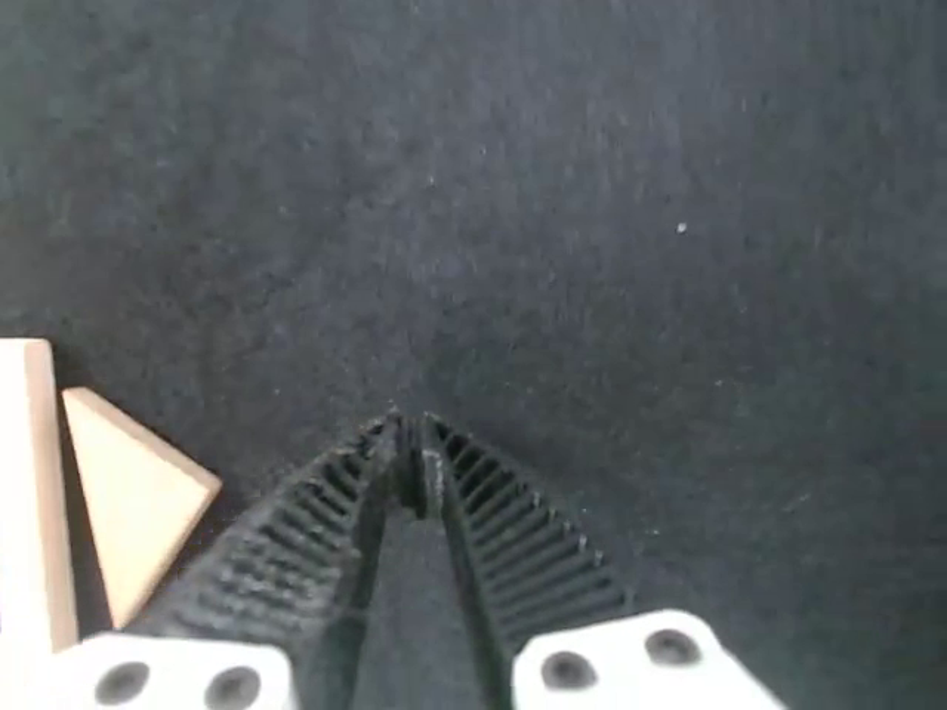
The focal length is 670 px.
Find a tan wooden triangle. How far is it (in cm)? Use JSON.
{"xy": [126, 496], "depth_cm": 13.5}
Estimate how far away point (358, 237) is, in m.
0.136
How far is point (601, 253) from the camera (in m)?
0.134
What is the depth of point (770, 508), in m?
0.137
